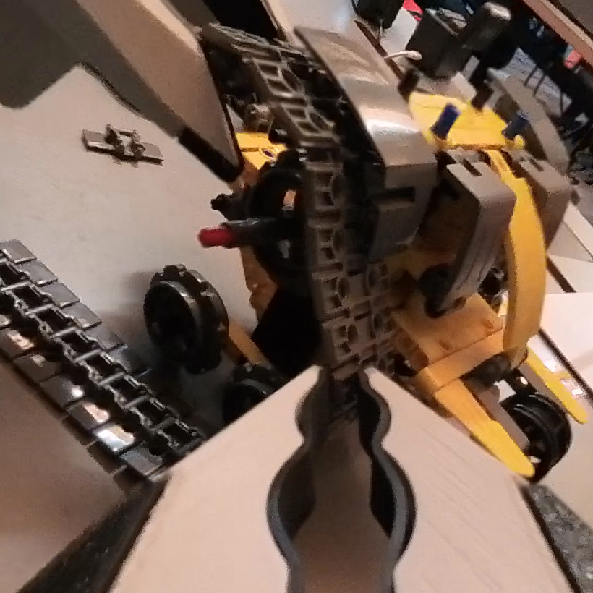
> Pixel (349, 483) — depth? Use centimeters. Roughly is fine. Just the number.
23
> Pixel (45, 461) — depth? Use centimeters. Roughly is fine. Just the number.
18
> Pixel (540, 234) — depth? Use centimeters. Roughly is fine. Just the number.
19
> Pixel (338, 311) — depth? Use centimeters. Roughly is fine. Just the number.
15
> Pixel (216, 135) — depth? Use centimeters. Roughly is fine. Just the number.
15
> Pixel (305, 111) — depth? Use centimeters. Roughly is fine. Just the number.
15
